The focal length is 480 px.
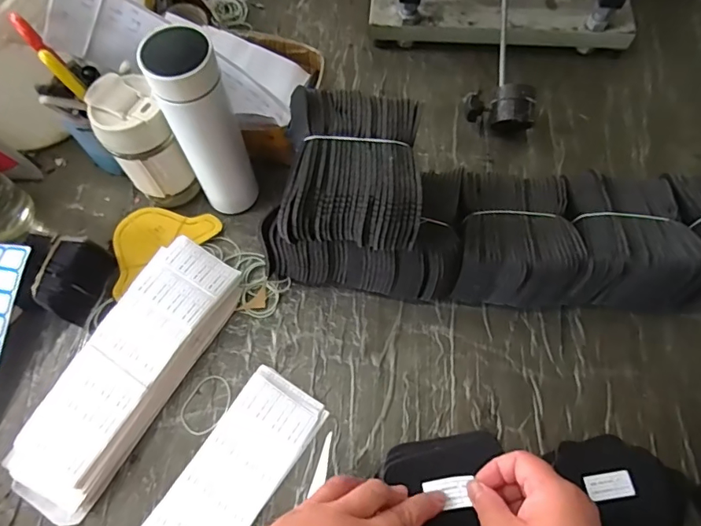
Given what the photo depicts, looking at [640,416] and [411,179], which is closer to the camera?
[411,179]

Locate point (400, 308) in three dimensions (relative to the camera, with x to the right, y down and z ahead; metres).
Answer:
(0.057, 0.052, 0.550)

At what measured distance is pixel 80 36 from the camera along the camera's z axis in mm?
499

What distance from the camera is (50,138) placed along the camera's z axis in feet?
2.079

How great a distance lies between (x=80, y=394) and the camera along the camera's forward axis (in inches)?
18.43

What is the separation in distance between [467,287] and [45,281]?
0.456 m

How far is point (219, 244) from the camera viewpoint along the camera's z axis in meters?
0.586

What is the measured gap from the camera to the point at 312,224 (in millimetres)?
428

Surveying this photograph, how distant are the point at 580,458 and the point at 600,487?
0.091 ft

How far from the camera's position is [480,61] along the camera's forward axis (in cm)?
68.0

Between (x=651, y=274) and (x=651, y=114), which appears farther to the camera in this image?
(x=651, y=114)

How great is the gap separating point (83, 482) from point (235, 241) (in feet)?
0.963

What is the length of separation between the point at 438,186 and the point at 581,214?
149mm

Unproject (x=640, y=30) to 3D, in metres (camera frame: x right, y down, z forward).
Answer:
(0.421, -0.337, 0.692)

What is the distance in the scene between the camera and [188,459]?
486 millimetres

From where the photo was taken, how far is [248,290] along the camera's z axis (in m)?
0.556

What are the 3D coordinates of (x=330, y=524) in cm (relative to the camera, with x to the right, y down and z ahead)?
(-1.2, 15.7, 28.8)

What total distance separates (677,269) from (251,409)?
447mm

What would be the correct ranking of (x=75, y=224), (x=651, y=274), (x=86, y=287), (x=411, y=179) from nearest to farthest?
1. (x=411, y=179)
2. (x=651, y=274)
3. (x=86, y=287)
4. (x=75, y=224)

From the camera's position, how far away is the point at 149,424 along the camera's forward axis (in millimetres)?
498

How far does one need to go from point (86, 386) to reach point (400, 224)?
34.6 centimetres

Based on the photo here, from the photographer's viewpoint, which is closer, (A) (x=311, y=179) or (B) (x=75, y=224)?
(A) (x=311, y=179)

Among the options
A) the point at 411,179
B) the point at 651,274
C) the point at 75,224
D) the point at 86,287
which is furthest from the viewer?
the point at 75,224
